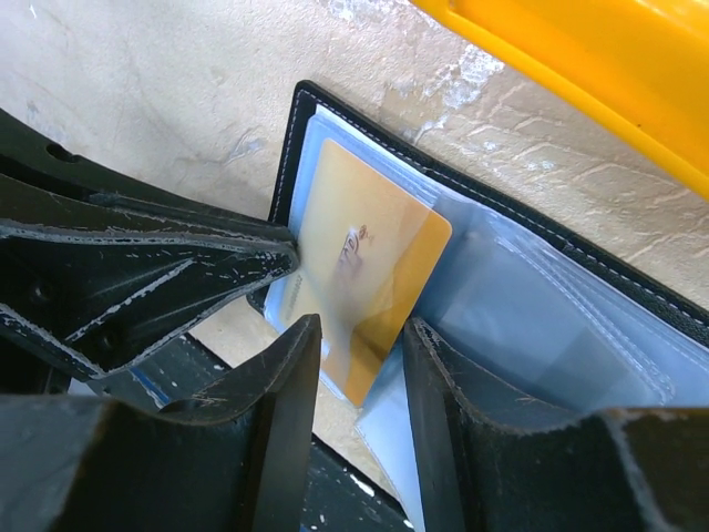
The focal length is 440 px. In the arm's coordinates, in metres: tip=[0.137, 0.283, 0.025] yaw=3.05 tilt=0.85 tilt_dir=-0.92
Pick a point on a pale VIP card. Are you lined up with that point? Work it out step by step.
Pale VIP card: pixel (372, 243)
Where the gripper would land if lowered straight down: (365, 321)
Gap right in the picture ≈ 0.002 m
Gap up in the picture ≈ 0.028 m
Picture right, in the arm's axes = (cos(yaw), sin(yaw)) = (cos(3.05), sin(3.05)) = (-0.996, 0.091)
Picture up, in the arm's axes = (-sin(yaw), cos(yaw)) = (-0.091, -0.996)
Move = gap right × picture right + gap up × picture up = 0.002 × (-0.996, 0.091) + 0.028 × (-0.091, -0.996) = (-0.005, -0.028) m
Target = tip + move = (0.137, 0.283) + (-0.005, -0.028) = (0.132, 0.255) m
Length of the move = √((-0.005)² + (-0.028)²) = 0.028 m
Lined up (within 0.02 m)? 0.028 ≥ 0.02, so no
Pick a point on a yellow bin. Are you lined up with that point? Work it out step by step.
Yellow bin: pixel (628, 60)
Where the gripper would land if lowered straight down: (365, 321)
Gap right in the picture ≈ 0.074 m
Gap up in the picture ≈ 0.072 m
Picture right, in the arm's axes = (cos(yaw), sin(yaw)) = (cos(3.05), sin(3.05)) = (-0.996, 0.091)
Picture up, in the arm's axes = (-sin(yaw), cos(yaw)) = (-0.091, -0.996)
Move = gap right × picture right + gap up × picture up = 0.074 × (-0.996, 0.091) + 0.072 × (-0.091, -0.996) = (-0.080, -0.065) m
Target = tip + move = (0.137, 0.283) + (-0.080, -0.065) = (0.057, 0.218) m
Length of the move = √((-0.080)² + (-0.065)²) = 0.103 m
Lined up (within 0.02 m)? 0.103 ≥ 0.02, so no
